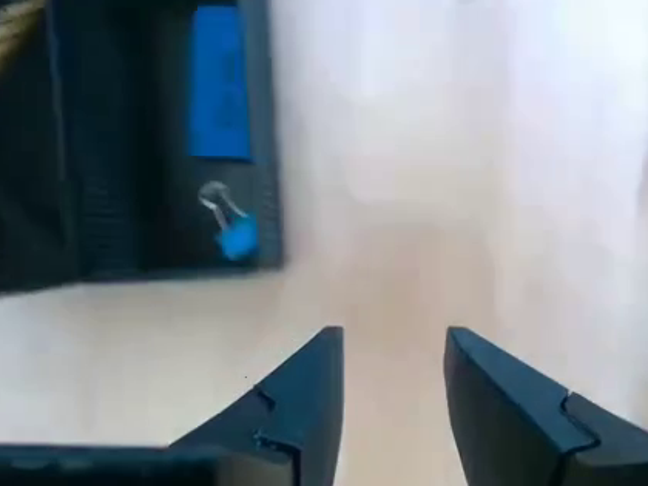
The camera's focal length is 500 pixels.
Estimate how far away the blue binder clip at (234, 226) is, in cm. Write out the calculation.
True size: about 2.8 cm
Edge pixels: (215, 180), (246, 256)
Size in the image = sqrt((246 - 215)^2 + (256 - 180)^2) = 82 px
Depth = focal length * true size / size in the image = 500 * 2.8 / 82 = 17.1 cm
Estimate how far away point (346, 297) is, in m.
0.171
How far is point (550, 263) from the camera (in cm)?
16.4
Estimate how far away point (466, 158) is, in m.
0.166
